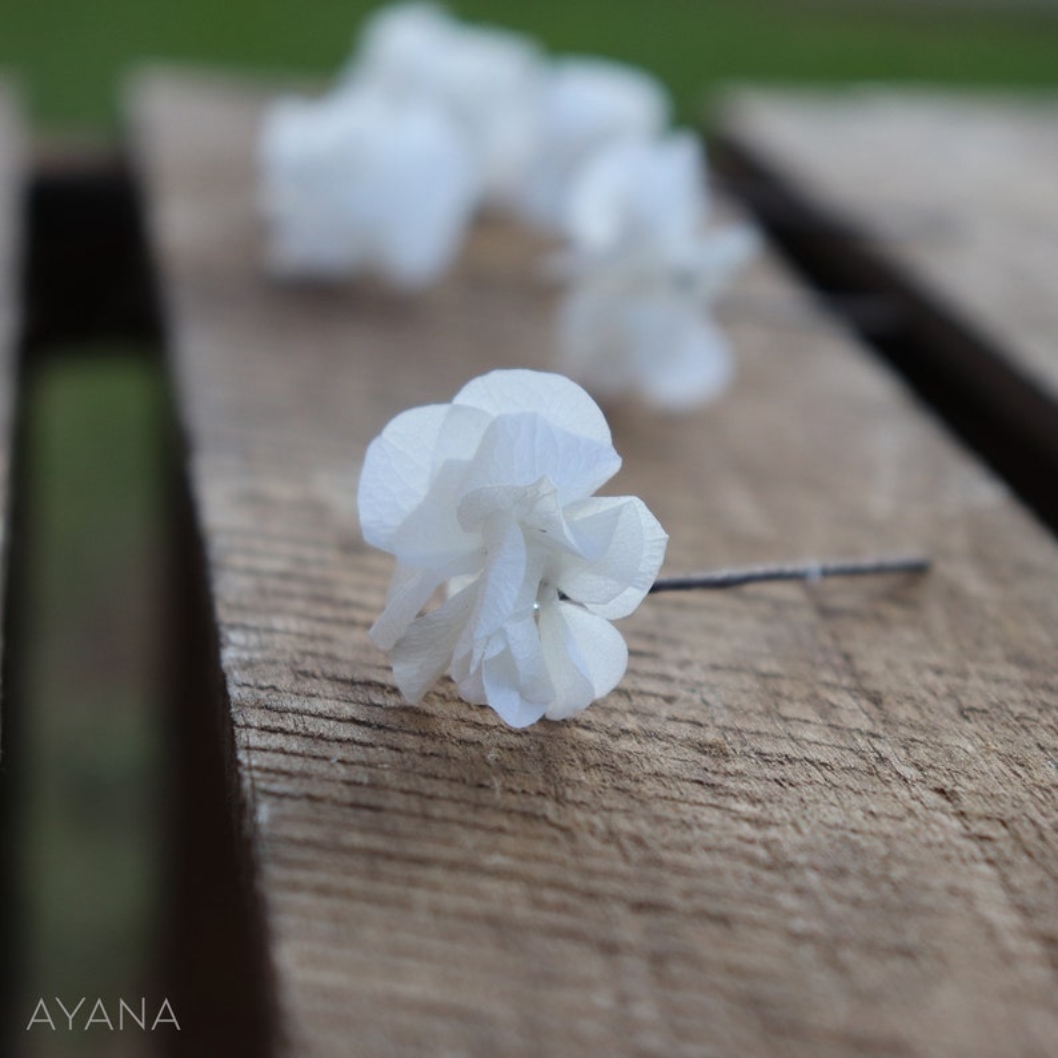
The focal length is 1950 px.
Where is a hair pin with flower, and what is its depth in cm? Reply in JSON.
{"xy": [521, 546], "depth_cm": 19.7}
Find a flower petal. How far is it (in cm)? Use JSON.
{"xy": [537, 400], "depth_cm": 20.1}
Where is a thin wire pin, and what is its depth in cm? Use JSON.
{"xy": [789, 574], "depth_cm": 24.3}
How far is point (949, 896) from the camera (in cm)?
19.2
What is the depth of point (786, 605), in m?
0.239
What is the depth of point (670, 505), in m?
0.265
